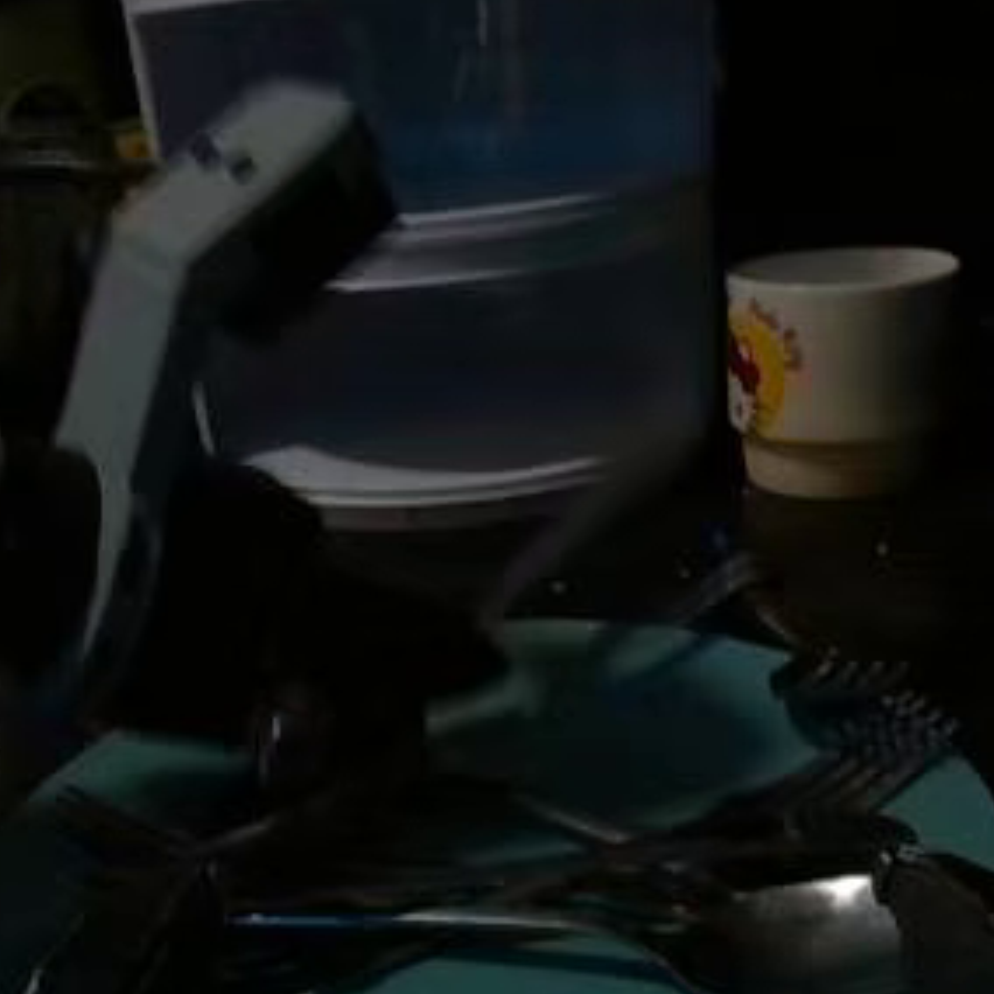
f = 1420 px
<question>Should a centred tool travel away from or towards the right side of the frame to grab the white cup at [834, 330]?
A) towards
B) away from</question>
<answer>A) towards</answer>
<question>If you covered the left half of this photo with your hand, would most of the spoon at [803, 946] still be visible?
A) no
B) yes</question>
<answer>B) yes</answer>
<question>Scanning the photo from top to bottom, which of the white cup at [834, 330] or the spoon at [803, 946] would you reach first?
A) the white cup
B) the spoon</question>
<answer>A) the white cup</answer>
